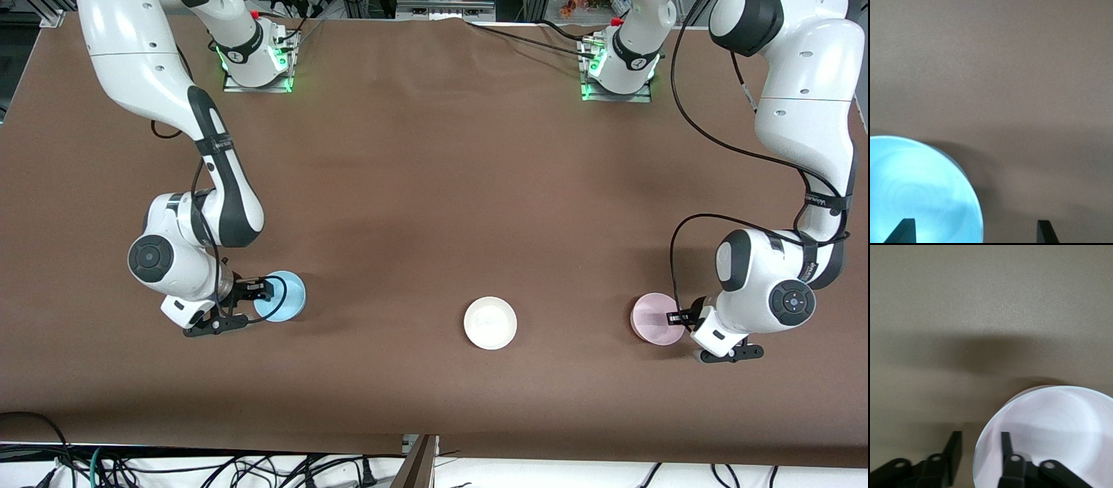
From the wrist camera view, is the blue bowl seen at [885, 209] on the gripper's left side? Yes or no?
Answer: yes
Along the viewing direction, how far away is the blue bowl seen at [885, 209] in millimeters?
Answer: ~206 mm
